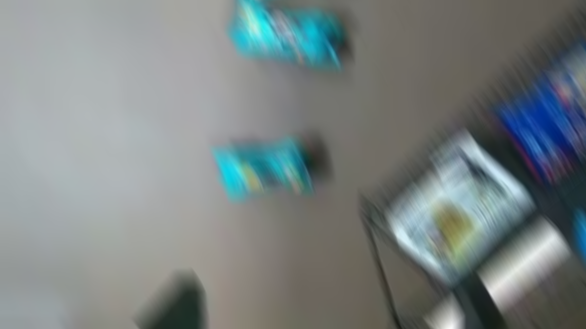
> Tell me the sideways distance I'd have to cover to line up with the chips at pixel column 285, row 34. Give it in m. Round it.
left 0.08
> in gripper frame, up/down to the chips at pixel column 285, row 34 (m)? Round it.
up 0.13
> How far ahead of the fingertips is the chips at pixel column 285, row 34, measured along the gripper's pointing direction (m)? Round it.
0.38
